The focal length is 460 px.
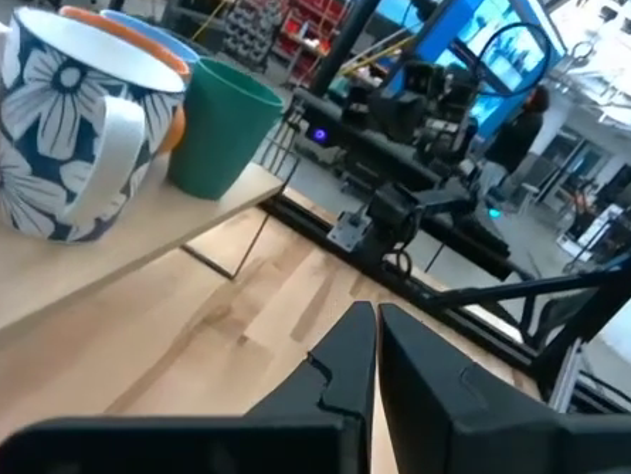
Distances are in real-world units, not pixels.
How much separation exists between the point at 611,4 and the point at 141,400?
5142 mm

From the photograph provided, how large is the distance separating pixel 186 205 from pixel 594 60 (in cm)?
492.4

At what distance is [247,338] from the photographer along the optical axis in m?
0.513

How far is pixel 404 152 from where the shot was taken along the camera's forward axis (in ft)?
2.503

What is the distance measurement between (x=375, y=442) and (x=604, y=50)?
192.27 inches

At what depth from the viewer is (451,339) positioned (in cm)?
77.6

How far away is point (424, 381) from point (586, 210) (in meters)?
4.801

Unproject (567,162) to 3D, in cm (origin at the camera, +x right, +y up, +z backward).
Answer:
(235.9, 69.7, -418.0)

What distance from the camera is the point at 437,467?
0.063 meters

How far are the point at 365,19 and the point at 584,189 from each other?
3.822 m

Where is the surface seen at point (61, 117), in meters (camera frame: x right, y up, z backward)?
(-0.122, 0.058, -0.225)

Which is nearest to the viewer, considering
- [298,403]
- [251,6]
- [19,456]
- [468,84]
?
[19,456]

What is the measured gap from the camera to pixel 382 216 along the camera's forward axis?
0.807 m

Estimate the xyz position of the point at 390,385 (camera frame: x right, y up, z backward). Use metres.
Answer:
(0.015, -0.029, -0.089)

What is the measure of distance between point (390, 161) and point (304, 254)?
221 millimetres

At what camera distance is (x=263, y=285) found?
0.623 m

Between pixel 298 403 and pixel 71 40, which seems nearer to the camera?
pixel 298 403

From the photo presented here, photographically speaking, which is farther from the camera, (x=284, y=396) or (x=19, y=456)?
(x=284, y=396)

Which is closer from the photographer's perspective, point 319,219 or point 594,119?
point 319,219

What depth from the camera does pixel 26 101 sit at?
225 millimetres

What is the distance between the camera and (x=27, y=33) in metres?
0.217

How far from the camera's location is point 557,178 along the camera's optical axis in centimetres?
422.9

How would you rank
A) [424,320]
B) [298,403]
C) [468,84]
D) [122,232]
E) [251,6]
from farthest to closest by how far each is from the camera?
[251,6]
[424,320]
[468,84]
[122,232]
[298,403]
